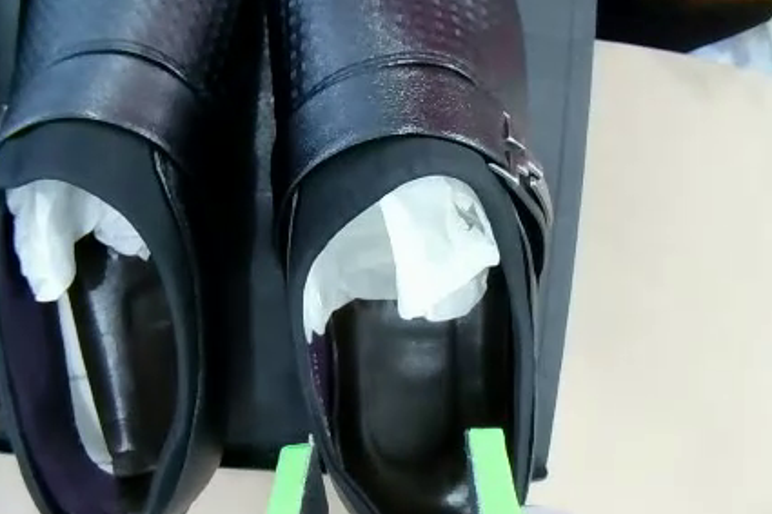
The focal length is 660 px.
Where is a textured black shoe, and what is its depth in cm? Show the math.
Position in the image: (396, 46)
Edge pixels: (281, 212), (549, 202)
Span in the image = sqrt((549 - 281)**2 + (212 - 202)**2) = 268 px
Actual span ~ 7.1 cm
Distance = focal length * actual span / span in the image = 660 * 7.1 / 268 = 17.5 cm
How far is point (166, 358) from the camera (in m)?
0.22
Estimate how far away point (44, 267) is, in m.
0.18
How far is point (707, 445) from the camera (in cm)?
33.6
